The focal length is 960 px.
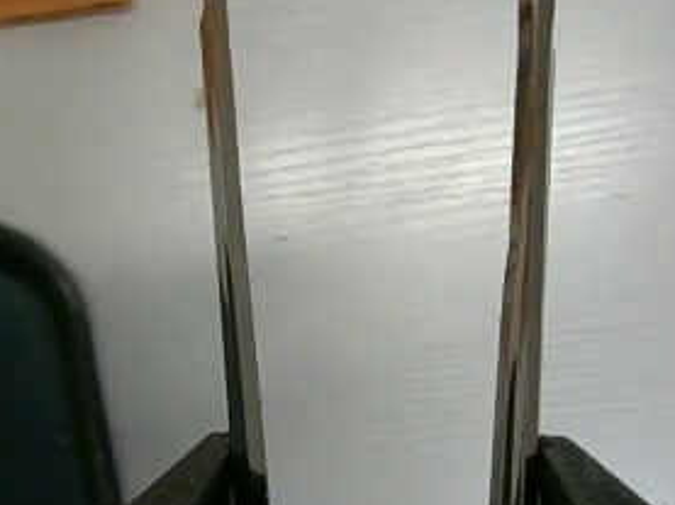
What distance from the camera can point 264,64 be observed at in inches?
12.76

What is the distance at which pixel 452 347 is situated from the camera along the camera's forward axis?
0.33 m

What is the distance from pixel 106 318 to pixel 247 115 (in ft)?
0.27

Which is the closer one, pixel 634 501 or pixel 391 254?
pixel 634 501

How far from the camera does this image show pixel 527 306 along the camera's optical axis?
13.11 inches

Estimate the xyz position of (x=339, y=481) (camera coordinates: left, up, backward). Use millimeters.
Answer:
(-1, -79, -327)

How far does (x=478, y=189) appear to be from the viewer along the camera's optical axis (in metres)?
0.33

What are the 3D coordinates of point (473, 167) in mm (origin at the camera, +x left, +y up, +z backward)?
(-47, 29, -330)

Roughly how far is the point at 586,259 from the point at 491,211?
0.04 metres

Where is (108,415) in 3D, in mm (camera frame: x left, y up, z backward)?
(75, -54, -319)

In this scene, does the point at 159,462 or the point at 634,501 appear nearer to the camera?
the point at 634,501

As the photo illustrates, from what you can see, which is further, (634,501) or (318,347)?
(318,347)

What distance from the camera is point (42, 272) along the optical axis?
304 millimetres

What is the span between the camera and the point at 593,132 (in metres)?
0.33

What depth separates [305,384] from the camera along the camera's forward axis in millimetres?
326

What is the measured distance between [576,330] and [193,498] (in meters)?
0.24

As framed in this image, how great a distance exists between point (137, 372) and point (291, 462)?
0.06 meters

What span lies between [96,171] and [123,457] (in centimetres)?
9.4

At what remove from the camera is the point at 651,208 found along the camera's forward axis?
0.34m

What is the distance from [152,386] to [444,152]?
12.6 centimetres

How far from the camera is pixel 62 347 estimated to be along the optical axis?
31.5cm
